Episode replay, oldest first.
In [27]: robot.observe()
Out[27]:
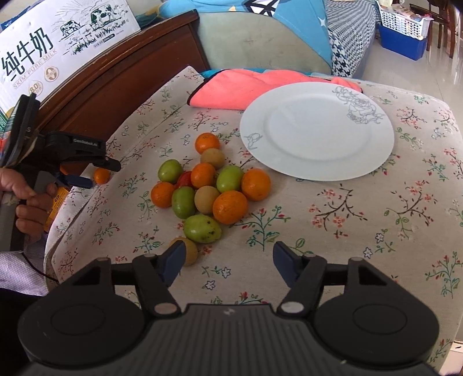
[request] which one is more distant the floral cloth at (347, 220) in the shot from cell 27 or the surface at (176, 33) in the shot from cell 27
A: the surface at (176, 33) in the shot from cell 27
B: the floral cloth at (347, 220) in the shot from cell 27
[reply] A
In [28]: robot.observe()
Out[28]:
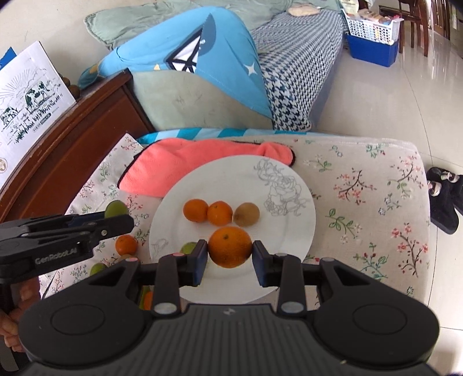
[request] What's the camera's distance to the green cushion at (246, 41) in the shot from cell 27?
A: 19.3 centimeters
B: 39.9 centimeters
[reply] B
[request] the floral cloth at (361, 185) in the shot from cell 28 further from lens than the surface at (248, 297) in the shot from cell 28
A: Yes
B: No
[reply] A
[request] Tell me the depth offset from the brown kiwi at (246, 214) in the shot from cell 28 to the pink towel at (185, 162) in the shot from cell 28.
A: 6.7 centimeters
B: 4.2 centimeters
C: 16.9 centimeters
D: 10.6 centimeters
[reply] D
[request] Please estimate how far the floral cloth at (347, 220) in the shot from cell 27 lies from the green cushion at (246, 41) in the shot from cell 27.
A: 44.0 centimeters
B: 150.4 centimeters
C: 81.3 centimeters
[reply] A
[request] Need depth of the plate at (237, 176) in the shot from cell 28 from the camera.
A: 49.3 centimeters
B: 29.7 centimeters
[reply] B
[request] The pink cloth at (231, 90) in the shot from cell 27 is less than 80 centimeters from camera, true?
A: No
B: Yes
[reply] B
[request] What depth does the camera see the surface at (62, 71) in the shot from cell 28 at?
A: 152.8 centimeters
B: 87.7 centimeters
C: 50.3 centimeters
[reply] C
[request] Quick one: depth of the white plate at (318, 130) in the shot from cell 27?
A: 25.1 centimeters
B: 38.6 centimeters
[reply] A
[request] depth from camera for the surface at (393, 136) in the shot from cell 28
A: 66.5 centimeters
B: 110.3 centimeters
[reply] A
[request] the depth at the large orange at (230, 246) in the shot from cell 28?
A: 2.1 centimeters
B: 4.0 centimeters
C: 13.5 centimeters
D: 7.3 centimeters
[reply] C
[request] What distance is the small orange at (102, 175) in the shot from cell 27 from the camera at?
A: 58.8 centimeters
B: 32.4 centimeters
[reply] B
